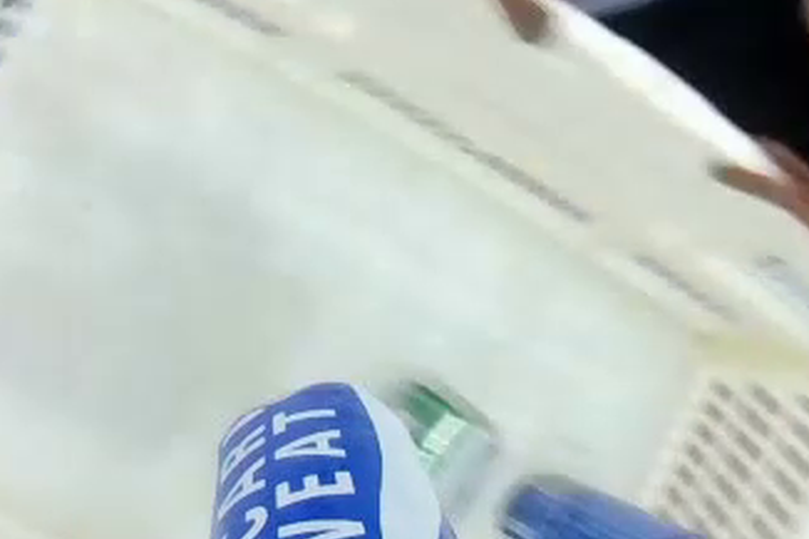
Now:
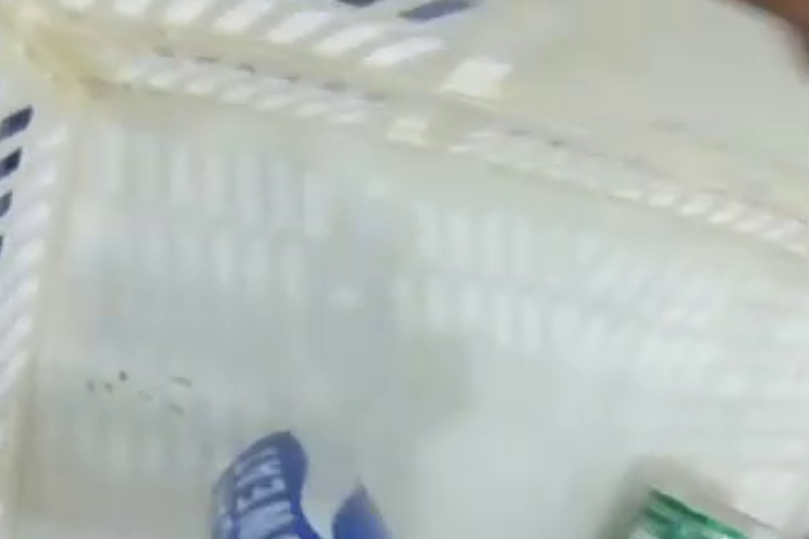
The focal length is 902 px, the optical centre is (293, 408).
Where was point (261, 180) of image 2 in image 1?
[183, 82]
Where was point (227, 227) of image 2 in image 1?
[149, 108]
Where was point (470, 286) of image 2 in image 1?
[311, 199]
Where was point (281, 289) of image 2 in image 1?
[175, 162]
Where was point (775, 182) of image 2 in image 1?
[533, 148]
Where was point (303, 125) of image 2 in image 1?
[224, 53]
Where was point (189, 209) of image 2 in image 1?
[126, 89]
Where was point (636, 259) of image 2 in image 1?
[442, 215]
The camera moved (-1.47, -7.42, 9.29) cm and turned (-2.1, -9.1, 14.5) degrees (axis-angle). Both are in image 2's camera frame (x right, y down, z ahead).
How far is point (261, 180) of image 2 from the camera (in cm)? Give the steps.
Match in image 1: (183, 82)
Lens distortion: too large to triangulate
Estimated depth ≈ 28.8 cm
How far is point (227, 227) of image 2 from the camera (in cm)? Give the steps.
Match in image 1: (149, 108)
Lens distortion: too large to triangulate
Estimated depth ≈ 29.0 cm
